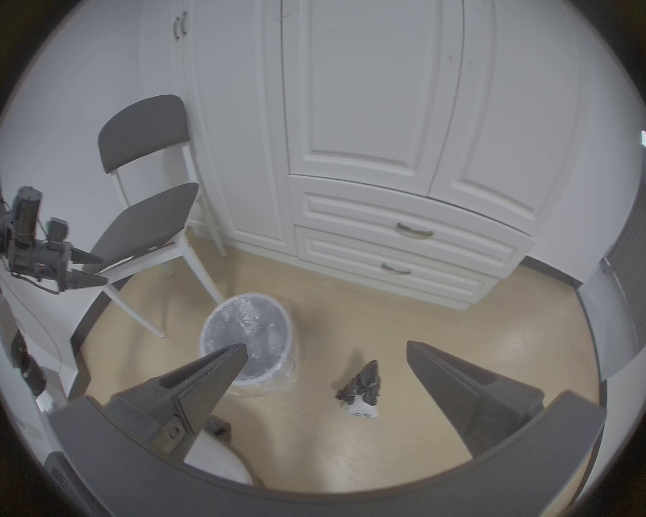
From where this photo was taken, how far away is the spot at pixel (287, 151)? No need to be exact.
Roughly 449mm.
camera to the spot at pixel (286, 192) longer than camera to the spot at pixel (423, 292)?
No.
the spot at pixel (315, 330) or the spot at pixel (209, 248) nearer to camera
The spot at pixel (315, 330).
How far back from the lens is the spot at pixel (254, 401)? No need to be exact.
Roughly 437mm.
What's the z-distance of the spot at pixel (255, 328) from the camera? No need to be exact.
Roughly 445mm.
